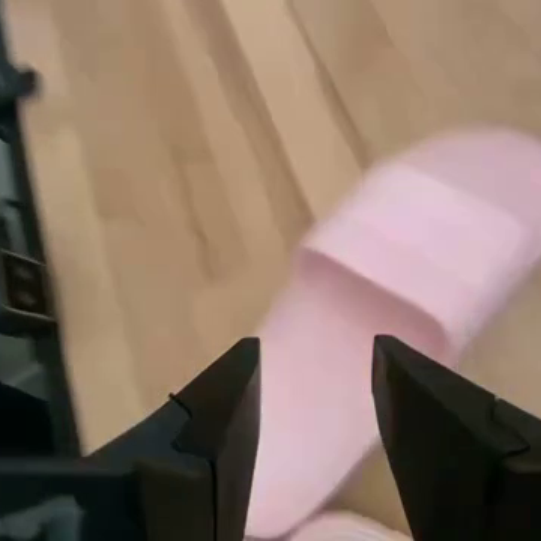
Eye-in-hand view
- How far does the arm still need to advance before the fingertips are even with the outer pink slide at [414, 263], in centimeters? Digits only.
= 10.9
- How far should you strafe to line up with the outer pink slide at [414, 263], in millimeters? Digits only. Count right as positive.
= 54
